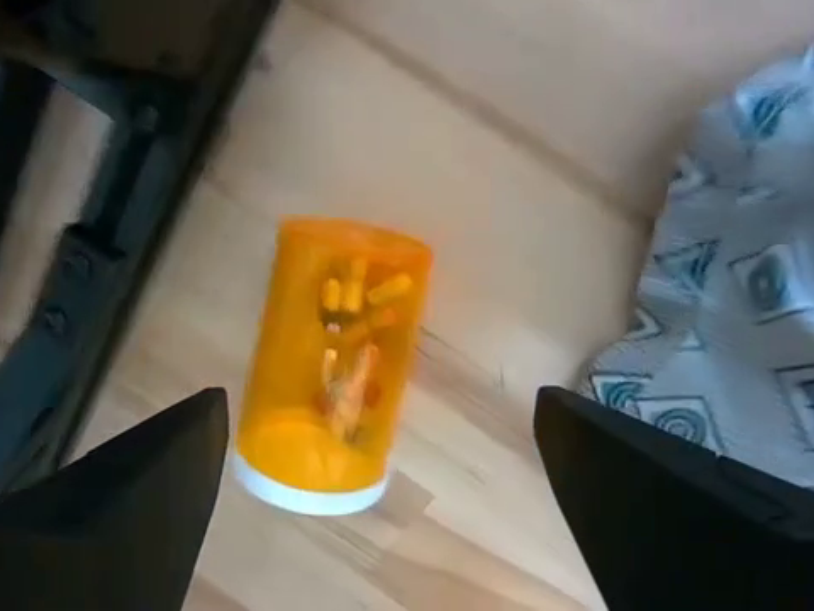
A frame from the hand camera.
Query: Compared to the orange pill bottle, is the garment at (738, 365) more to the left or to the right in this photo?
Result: right
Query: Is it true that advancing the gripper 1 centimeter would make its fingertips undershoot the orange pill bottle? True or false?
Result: true
